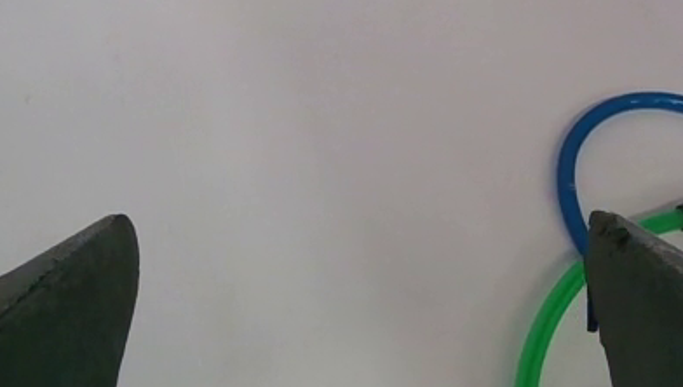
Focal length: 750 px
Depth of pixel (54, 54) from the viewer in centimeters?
51.3 cm

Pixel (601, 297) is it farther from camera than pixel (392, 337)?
no

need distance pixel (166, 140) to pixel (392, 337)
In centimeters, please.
19.1 cm

